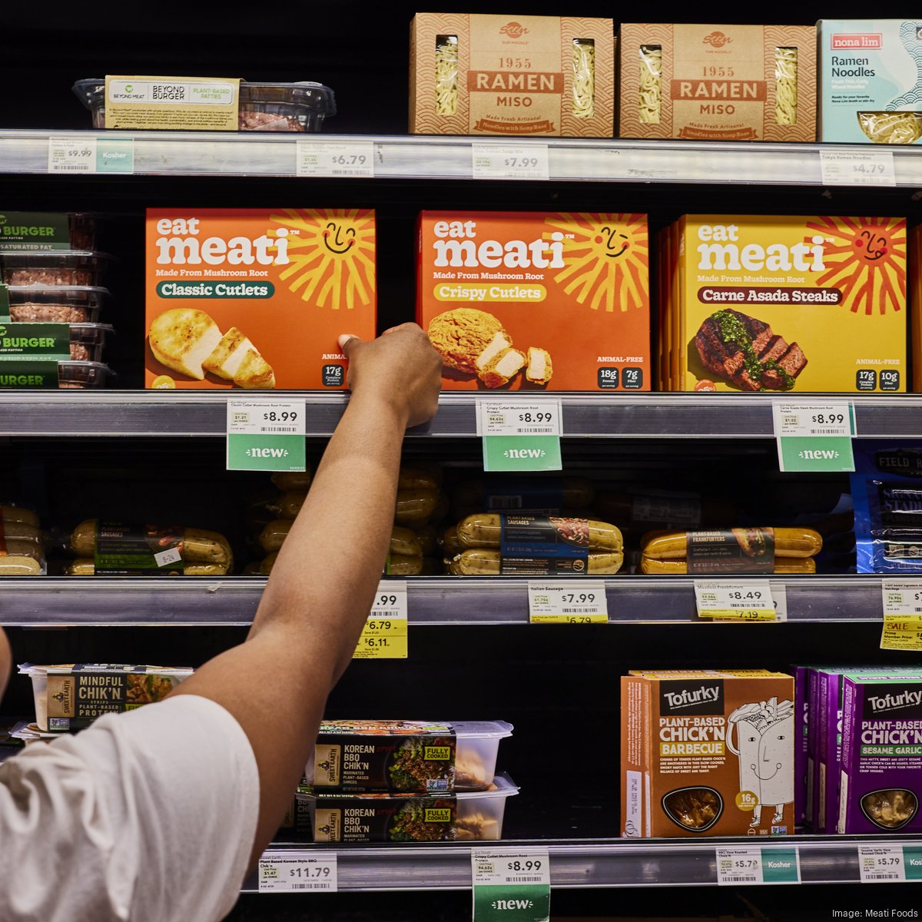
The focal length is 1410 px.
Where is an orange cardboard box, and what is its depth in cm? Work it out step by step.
Location: (536, 300)
Edge pixels: (419, 281), (649, 318)
Apparent span = sqrt((649 - 419)^2 + (318 - 281)^2) = 233 px
Physical span ≈ 19.2 cm
Depth = focal length * physical span / apparent span = 1410 * 19.2 / 233 = 116.2 cm
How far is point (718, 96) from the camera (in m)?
1.172
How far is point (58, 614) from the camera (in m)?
1.094
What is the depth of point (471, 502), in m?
1.264
